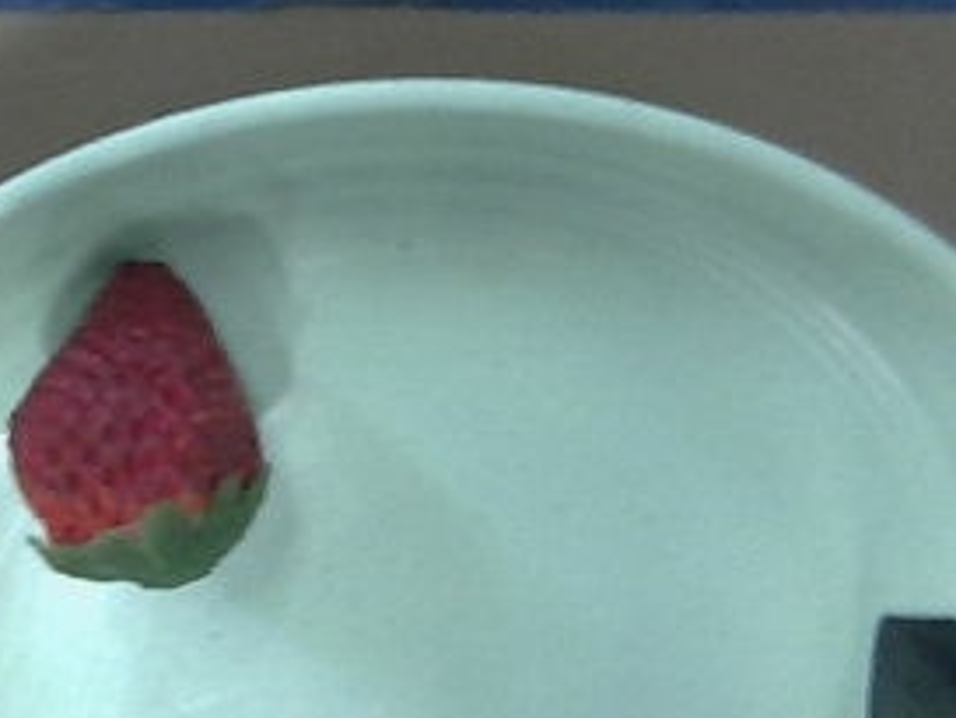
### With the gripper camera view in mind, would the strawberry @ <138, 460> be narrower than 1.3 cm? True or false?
false

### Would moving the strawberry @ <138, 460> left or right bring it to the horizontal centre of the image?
right

